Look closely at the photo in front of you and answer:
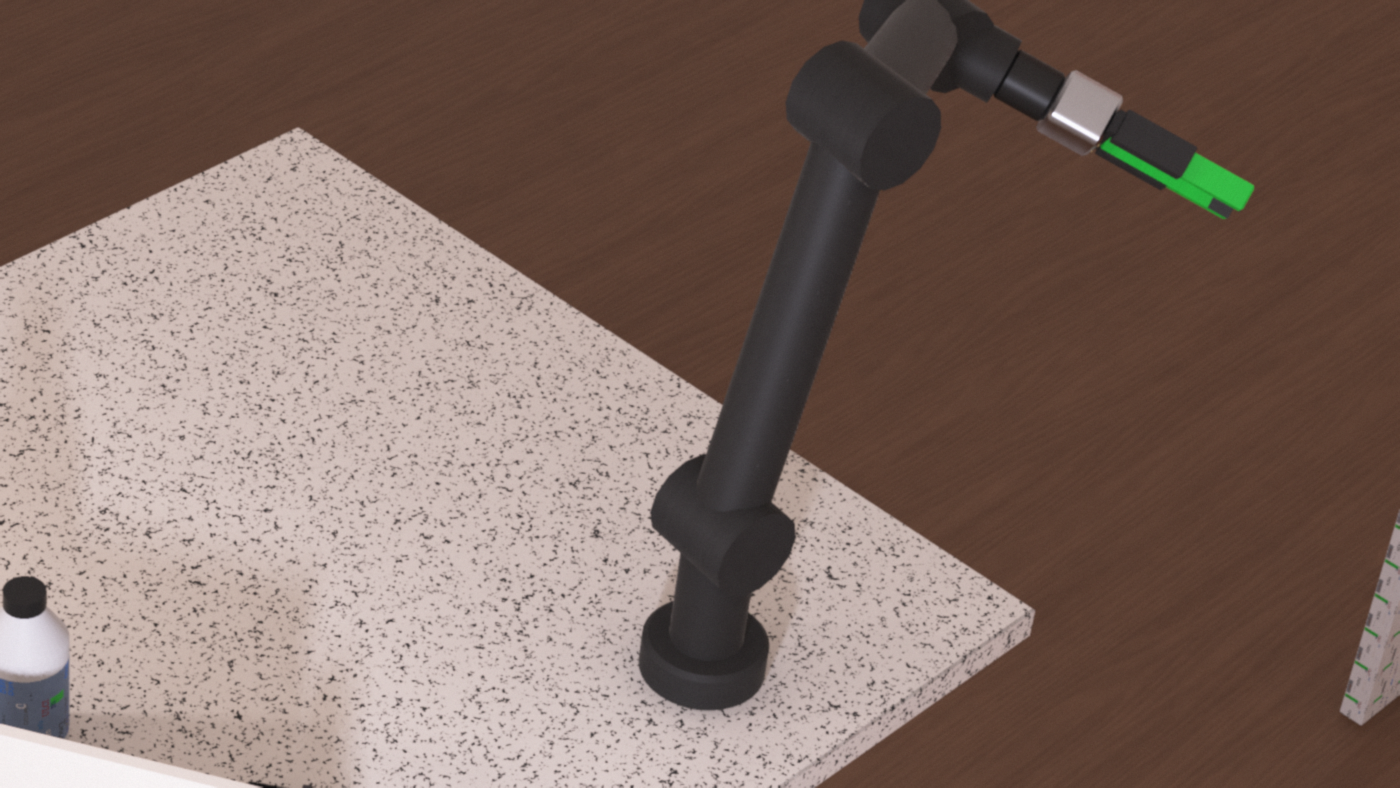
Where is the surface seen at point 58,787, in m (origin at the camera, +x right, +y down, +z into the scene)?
(-0.429, 0.263, 2.436)

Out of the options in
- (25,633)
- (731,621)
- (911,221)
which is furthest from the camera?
(911,221)

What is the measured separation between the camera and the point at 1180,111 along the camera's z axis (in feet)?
16.810

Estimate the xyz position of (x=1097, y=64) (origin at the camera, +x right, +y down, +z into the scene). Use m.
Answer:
(0.568, -0.470, 5.197)

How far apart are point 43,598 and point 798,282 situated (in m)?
0.562

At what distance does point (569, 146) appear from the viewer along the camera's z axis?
192.41 inches

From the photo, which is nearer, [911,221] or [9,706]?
[9,706]

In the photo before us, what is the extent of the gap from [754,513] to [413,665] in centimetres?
29.3

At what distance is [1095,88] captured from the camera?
2811 millimetres

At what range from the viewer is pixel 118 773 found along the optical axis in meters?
2.416

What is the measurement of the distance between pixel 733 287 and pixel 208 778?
7.645ft

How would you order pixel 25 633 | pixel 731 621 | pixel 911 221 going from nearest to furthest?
1. pixel 25 633
2. pixel 731 621
3. pixel 911 221

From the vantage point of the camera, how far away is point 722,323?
15.132 feet

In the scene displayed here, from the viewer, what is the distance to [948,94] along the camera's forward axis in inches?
200.47

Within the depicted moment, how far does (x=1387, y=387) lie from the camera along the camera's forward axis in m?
4.661

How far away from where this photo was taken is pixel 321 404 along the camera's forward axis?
292.4 centimetres

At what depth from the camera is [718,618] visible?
265.6 centimetres

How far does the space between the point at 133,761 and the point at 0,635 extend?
6.27 inches

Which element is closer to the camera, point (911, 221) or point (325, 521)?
point (325, 521)

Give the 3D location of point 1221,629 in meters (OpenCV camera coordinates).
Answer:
(0.609, 0.275, 4.249)

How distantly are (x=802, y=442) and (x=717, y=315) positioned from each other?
26.5 centimetres

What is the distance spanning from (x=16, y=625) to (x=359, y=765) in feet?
0.889
